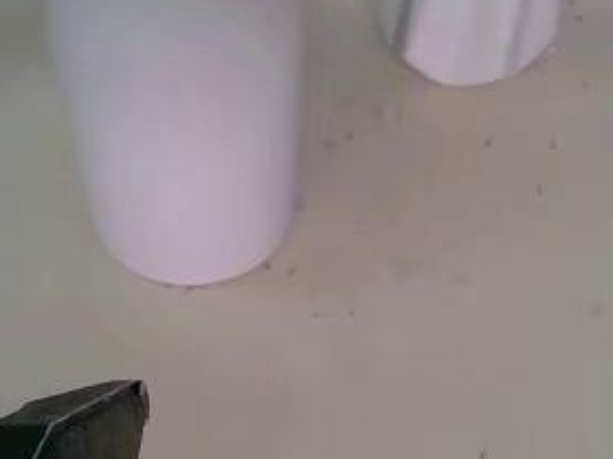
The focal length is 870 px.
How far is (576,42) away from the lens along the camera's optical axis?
42.9 cm

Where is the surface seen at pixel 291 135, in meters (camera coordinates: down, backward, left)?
(-0.031, -0.291, 0.005)

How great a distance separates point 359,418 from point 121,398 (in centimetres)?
19.5

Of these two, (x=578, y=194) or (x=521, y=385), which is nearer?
(x=521, y=385)

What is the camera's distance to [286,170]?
0.299m

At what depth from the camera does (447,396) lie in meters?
0.291

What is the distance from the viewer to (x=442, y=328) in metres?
0.310

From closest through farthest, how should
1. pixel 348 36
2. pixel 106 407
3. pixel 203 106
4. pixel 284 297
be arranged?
pixel 106 407, pixel 203 106, pixel 284 297, pixel 348 36

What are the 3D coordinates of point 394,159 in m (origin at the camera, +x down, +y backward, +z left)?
(-0.029, -0.366, -0.037)

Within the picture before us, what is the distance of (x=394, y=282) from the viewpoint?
32.2 cm

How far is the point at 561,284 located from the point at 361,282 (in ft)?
0.253

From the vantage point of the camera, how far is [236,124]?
0.857ft

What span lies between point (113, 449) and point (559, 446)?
22.0cm

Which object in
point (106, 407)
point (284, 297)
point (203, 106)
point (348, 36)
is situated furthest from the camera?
point (348, 36)

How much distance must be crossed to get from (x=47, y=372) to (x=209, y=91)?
0.110 m

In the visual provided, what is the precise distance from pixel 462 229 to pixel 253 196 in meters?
0.096

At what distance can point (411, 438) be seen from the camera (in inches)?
11.00

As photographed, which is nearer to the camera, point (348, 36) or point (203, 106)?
point (203, 106)

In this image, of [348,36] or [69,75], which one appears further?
[348,36]

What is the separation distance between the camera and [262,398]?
0.936 ft

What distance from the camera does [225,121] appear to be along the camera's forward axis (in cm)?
25.8

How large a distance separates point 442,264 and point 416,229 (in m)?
0.019

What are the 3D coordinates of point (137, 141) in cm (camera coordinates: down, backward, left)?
(-2.6, -26.3, 5.0)
